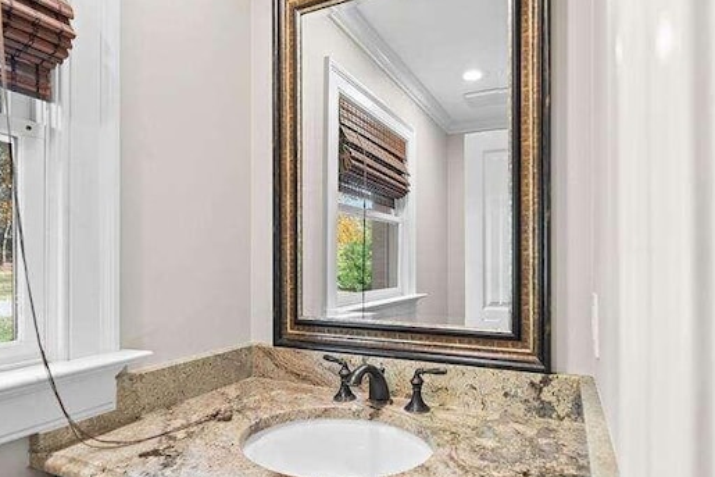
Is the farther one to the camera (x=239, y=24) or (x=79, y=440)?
(x=239, y=24)

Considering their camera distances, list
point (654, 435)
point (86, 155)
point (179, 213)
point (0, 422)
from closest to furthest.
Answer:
point (654, 435)
point (0, 422)
point (86, 155)
point (179, 213)

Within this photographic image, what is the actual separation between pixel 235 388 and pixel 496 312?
79cm

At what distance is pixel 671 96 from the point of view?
31 centimetres

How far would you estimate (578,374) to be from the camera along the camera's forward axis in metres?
1.09

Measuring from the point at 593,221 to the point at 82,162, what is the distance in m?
1.14

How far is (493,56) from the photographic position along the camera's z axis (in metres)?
1.20

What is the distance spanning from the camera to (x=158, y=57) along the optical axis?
1.29m

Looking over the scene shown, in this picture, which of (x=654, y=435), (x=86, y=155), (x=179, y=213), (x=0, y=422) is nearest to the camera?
(x=654, y=435)

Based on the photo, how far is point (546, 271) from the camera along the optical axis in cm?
112

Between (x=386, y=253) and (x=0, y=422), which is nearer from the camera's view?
(x=0, y=422)

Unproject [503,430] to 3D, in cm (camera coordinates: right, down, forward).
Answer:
(33, 43, 105)

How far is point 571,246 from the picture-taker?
1.10 metres

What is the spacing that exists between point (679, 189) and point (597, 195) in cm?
70

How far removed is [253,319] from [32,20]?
94 cm

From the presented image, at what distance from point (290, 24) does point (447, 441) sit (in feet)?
4.14

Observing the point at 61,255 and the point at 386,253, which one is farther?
the point at 386,253

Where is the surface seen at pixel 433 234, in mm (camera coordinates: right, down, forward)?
(211, -11, 1304)

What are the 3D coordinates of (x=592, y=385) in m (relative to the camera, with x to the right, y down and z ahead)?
(0.54, 0.34, 1.05)

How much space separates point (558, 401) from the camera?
3.59 ft

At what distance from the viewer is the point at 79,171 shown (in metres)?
1.11

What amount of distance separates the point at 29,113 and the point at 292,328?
0.84m

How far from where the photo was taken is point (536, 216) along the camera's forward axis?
3.71 ft
